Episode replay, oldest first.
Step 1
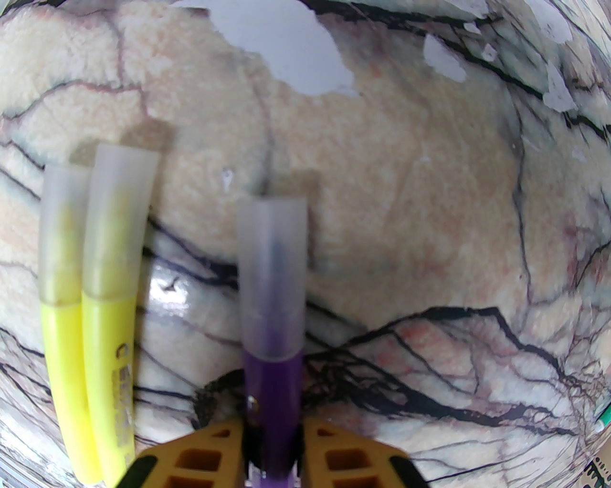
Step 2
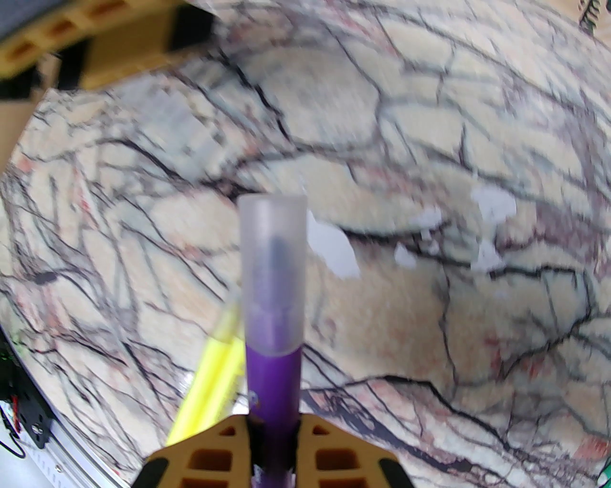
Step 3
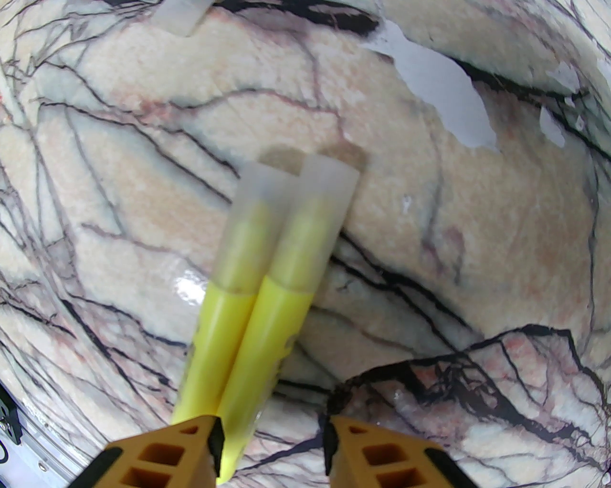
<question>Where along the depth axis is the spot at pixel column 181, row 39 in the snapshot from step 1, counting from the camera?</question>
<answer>The spot at pixel column 181, row 39 in the snapshot from step 1 sits about 2.5in away.</answer>
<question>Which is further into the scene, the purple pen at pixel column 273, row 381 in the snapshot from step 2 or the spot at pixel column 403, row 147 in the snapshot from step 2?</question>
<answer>The spot at pixel column 403, row 147 in the snapshot from step 2 is further.</answer>
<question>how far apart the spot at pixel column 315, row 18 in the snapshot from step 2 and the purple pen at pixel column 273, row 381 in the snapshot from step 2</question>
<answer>Looks like 11.9in.</answer>
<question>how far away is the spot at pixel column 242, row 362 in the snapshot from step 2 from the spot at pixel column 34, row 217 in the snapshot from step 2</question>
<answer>I get 12.0in.</answer>
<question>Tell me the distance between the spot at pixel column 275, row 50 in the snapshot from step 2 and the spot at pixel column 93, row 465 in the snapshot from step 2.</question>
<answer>About 16.4in, straight-line.</answer>
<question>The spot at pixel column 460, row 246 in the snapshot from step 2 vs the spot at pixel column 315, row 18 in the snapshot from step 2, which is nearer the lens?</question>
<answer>The spot at pixel column 460, row 246 in the snapshot from step 2 is the nearer one.</answer>
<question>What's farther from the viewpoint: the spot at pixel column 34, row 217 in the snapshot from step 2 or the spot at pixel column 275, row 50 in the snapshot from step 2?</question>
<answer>The spot at pixel column 34, row 217 in the snapshot from step 2, it's more distant.</answer>
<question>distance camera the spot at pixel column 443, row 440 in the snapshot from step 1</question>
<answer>The camera is 3.8in from the spot at pixel column 443, row 440 in the snapshot from step 1.</answer>
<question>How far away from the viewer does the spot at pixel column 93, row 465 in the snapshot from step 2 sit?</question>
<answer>Around 8.1in.</answer>
